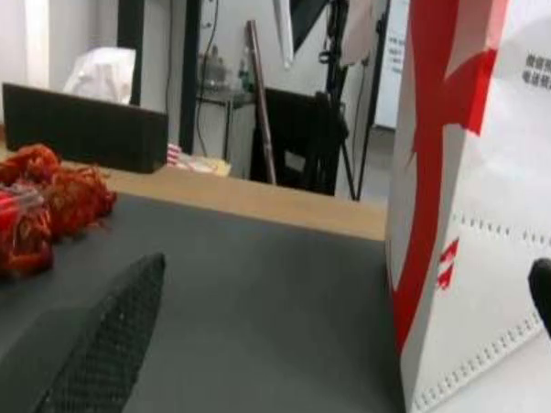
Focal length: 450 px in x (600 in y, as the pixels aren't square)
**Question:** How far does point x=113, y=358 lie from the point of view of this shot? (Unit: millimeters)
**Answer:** 100 mm

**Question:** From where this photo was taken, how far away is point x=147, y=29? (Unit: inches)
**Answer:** 44.4 in

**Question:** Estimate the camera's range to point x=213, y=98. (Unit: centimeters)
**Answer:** 193.6 cm

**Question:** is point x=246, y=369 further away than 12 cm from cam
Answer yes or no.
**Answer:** yes

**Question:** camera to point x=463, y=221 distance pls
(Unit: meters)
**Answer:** 0.215 m

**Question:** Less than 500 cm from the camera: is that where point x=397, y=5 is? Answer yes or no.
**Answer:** yes

